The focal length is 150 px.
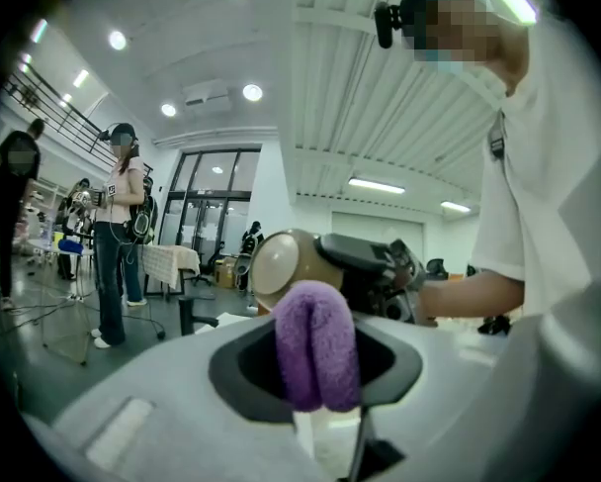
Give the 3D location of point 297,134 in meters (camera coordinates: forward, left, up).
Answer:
(1.977, 0.070, 1.627)

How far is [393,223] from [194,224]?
6.732 metres

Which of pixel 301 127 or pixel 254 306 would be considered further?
pixel 254 306

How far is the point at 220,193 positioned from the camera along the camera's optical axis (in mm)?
4444

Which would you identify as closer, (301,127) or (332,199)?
(301,127)

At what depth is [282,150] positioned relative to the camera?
210.0 cm

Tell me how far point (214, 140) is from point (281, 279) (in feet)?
20.759

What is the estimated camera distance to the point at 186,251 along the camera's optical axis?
1.988m

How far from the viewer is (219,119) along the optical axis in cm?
402.3

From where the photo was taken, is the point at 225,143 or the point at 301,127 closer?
the point at 301,127

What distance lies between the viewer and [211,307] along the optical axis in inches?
75.97

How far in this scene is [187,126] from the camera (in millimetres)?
4007

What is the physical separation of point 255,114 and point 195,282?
5.196 m

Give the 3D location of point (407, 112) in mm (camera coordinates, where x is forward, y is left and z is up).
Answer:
(1227, -1320, 1616)

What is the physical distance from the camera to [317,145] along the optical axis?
2211 mm

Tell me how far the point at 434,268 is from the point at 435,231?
445.3 centimetres

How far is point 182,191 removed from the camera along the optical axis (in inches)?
171.93

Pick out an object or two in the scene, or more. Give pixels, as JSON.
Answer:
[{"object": "folded purple cloth", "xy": [319, 342]}]
